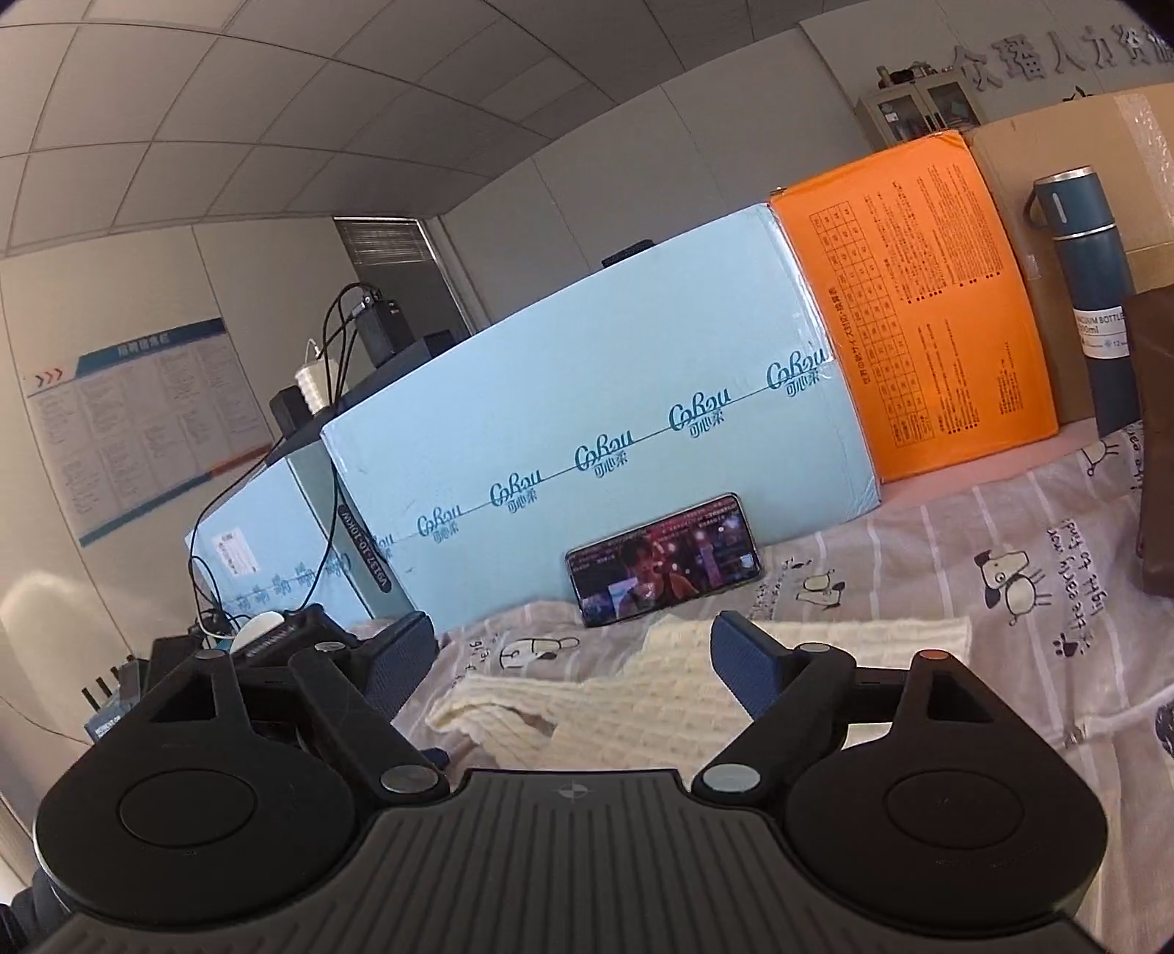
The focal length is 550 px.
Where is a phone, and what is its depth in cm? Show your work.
Location: (698, 551)
Endpoints: (576, 596), (750, 533)
Apparent span = √((750 - 576)² + (596 - 533)²) = 185 px
True span ≈ 16.1 cm
Depth = focal length · true span / apparent span = 550 · 16.1 / 185 = 47.9 cm
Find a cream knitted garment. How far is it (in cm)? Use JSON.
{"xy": [666, 710], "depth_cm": 29.6}
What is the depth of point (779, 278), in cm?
39.0
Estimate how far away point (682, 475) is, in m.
0.45
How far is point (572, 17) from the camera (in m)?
2.07
